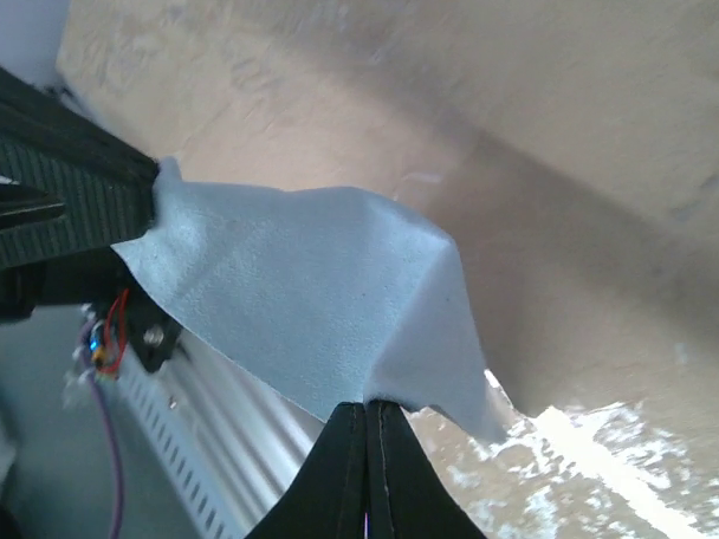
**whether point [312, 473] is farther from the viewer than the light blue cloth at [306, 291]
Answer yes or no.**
No

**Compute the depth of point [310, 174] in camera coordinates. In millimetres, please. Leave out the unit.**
253

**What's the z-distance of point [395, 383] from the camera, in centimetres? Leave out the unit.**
10.2

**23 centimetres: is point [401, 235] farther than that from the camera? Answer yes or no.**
No

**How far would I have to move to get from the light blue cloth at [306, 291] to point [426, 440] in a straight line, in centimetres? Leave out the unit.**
12.4

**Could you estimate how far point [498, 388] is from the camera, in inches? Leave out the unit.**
7.3

